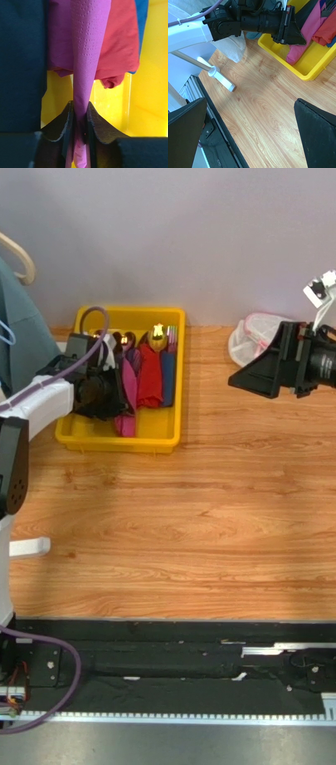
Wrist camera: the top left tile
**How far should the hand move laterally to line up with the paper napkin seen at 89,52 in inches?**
0.2 inches to the right to line up with the paper napkin seen at 89,52.

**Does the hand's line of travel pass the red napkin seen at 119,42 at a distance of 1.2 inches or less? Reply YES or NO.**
NO

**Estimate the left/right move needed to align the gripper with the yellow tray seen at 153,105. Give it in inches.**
Roughly 3.5 inches to the right.

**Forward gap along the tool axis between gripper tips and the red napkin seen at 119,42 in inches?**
Close to 1.3 inches.

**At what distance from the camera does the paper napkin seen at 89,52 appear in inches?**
I'd estimate 3.5 inches.

